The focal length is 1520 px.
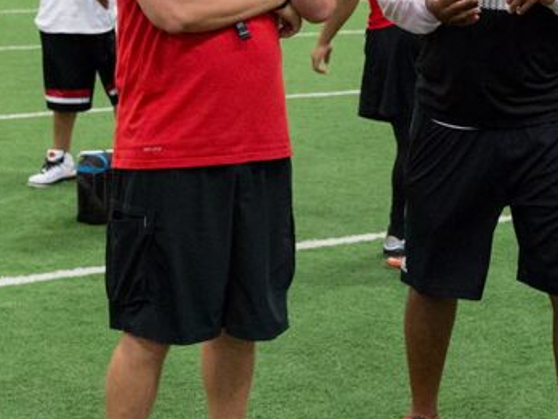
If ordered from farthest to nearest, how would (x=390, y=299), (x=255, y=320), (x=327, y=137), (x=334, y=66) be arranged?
(x=334, y=66) > (x=327, y=137) > (x=390, y=299) > (x=255, y=320)

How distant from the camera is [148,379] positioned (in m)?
4.19

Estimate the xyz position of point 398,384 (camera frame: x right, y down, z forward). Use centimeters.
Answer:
(44, 64, 558)

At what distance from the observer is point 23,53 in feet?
50.5

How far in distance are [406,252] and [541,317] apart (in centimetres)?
184

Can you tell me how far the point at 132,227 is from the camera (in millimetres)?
4056

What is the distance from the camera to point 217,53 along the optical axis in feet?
13.1

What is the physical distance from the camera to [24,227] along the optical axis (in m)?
8.10

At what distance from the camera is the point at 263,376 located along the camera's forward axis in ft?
18.6

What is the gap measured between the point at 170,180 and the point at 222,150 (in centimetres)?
16

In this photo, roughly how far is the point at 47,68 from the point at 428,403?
474 cm

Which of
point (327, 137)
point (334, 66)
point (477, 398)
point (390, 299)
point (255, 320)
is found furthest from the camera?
point (334, 66)

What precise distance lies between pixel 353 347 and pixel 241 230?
6.54 ft

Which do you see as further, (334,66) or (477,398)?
(334,66)

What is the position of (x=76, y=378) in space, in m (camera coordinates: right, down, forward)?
(-0.74, 0.62, 5.67)

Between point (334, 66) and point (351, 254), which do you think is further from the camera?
point (334, 66)

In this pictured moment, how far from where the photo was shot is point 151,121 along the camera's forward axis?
13.2 ft

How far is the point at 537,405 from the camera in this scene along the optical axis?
5.31 metres

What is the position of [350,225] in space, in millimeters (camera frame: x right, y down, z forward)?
(383, 86, 8154)

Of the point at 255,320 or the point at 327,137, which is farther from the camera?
the point at 327,137

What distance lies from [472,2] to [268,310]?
103 centimetres

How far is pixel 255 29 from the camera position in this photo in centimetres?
406

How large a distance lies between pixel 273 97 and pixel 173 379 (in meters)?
1.83
